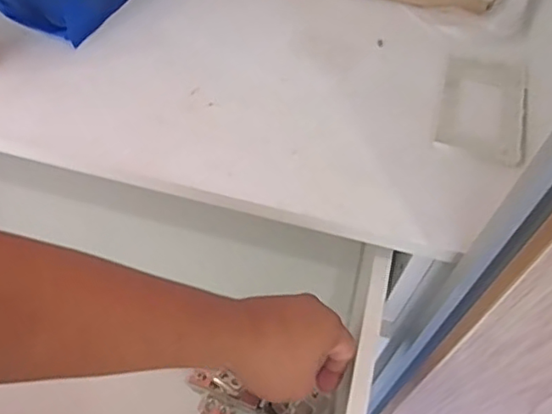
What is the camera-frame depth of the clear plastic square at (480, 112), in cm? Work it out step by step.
Edge pixels: (481, 60), (481, 160)
Actual size across the line of sight ≈ 8.7 cm
Size in the image = 160 - 60 = 100 px
Focal length ≈ 590 px
Distance = focal length * actual size / size in the image = 590 * 8.7 / 100 = 51.3 cm
